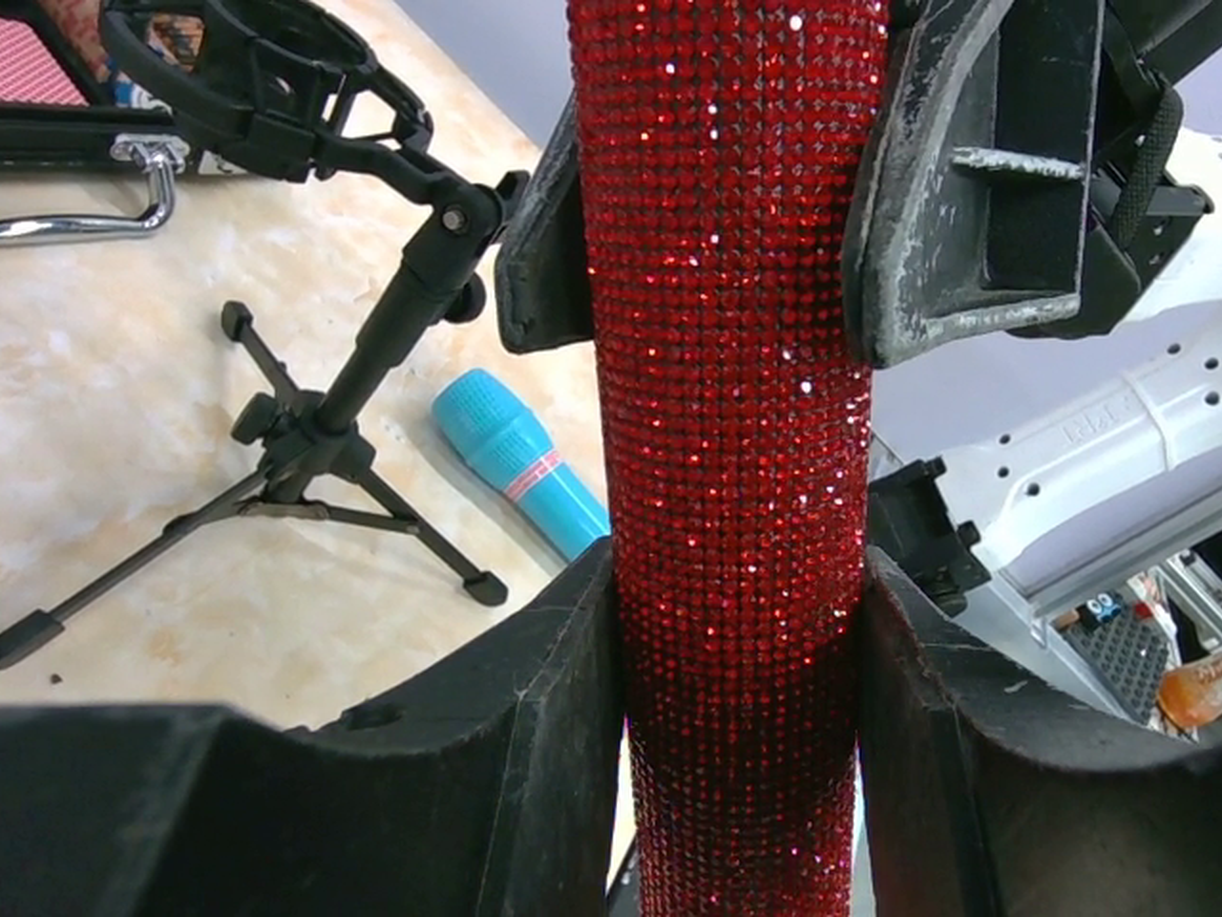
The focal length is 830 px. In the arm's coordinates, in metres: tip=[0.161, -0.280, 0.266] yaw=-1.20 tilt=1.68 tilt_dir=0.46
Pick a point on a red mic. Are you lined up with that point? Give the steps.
Red mic: pixel (726, 85)
Spot straight below the gripper: (737, 565)
Error right in the picture ≈ -0.055 m
Error up in the picture ≈ -0.008 m (as if seen from straight overhead; perspective puts the point's pixel above the landing spot)
Picture right, in the arm's axes = (cos(yaw), sin(yaw)) = (cos(-1.20), sin(-1.20)) = (0.362, -0.932)
Picture up, in the arm's axes = (-sin(yaw), cos(yaw)) = (0.932, 0.362)
Move = error right × picture right + error up × picture up = -0.055 × (0.362, -0.932) + (-0.008) × (0.932, 0.362) = (-0.027, 0.048) m
Goal = tip + move = (0.161, -0.280) + (-0.027, 0.048) = (0.134, -0.232) m
Length of the move = √((-0.027)² + 0.048²) = 0.055 m
Lined up (within 0.02 m)? 0.055 ≥ 0.02, so no
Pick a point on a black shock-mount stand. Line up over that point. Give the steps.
Black shock-mount stand: pixel (270, 85)
Spot straight below the gripper: (737, 565)
Error right in the picture ≈ -0.133 m
Error up in the picture ≈ 0.164 m
Picture right, in the arm's axes = (cos(yaw), sin(yaw)) = (cos(-1.20), sin(-1.20)) = (0.362, -0.932)
Picture up, in the arm's axes = (-sin(yaw), cos(yaw)) = (0.932, 0.362)
Move = error right × picture right + error up × picture up = -0.133 × (0.362, -0.932) + 0.164 × (0.932, 0.362) = (0.105, 0.183) m
Goal = tip + move = (0.161, -0.280) + (0.105, 0.183) = (0.266, -0.097) m
Length of the move = √(0.105² + 0.183²) = 0.211 m
Lined up already (within 0.02 m)? 0.211 ≥ 0.02, so no
